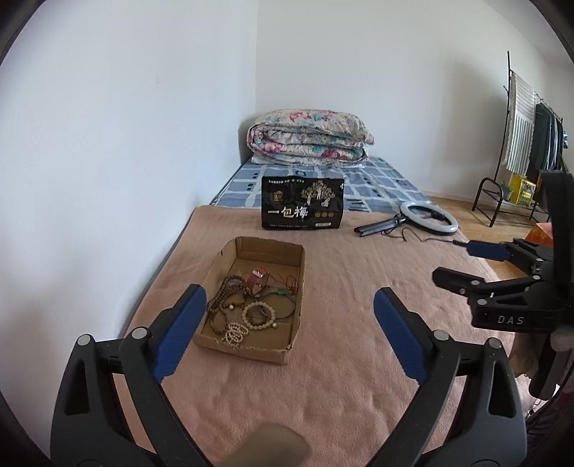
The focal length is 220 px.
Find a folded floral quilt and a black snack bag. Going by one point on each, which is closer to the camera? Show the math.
Folded floral quilt: pixel (308, 138), depth ~ 118.1 cm
Black snack bag: pixel (303, 203), depth ~ 61.1 cm
Comparison: 61.1 < 118.1
Closer to the camera: black snack bag
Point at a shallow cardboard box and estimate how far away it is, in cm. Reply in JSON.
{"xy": [287, 354], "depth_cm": 27.3}
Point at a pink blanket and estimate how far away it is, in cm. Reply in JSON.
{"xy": [340, 359], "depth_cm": 30.9}
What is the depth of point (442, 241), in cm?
60.3
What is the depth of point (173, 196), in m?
0.556
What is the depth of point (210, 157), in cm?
79.9
